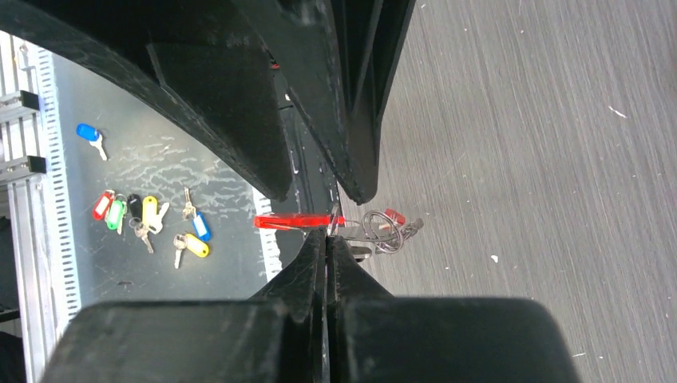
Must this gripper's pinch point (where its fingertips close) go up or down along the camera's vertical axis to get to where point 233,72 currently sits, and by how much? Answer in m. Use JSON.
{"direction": "up", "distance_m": 0.060}

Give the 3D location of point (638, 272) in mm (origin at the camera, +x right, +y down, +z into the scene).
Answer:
(377, 95, 423)

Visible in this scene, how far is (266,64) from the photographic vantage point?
0.434 ft

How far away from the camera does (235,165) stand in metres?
0.123

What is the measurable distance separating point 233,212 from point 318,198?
13.5 centimetres

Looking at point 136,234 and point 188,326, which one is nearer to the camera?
point 188,326

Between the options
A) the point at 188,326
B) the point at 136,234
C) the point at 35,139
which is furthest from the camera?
the point at 35,139

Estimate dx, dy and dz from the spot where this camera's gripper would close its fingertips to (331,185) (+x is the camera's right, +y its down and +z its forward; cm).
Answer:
(-0.1, -3.3, 35.2)

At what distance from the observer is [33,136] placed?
60.6 cm

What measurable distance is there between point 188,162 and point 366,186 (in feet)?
1.616

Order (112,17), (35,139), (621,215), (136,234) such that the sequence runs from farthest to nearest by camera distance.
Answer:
1. (35,139)
2. (136,234)
3. (621,215)
4. (112,17)

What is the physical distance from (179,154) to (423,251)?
0.403 metres

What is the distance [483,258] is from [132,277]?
0.538m

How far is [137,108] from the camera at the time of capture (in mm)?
566

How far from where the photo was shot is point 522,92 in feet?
1.501

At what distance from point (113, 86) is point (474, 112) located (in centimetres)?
57.8

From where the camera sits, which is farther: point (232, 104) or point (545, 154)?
point (545, 154)

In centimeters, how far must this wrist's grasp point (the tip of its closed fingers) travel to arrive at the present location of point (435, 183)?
35.6

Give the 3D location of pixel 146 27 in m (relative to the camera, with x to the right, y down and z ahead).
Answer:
(-0.049, -0.044, 0.089)

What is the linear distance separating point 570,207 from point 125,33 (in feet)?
1.663

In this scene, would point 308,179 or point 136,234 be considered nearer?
point 308,179

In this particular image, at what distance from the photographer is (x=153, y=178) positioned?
55.5 centimetres

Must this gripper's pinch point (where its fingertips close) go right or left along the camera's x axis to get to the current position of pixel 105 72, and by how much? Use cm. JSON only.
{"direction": "left", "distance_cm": 5.8}

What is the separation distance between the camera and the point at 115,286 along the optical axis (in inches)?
22.07

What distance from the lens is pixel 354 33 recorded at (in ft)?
0.311

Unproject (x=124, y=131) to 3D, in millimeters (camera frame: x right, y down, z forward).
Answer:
(-350, -108, 570)

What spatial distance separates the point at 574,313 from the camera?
0.435 metres
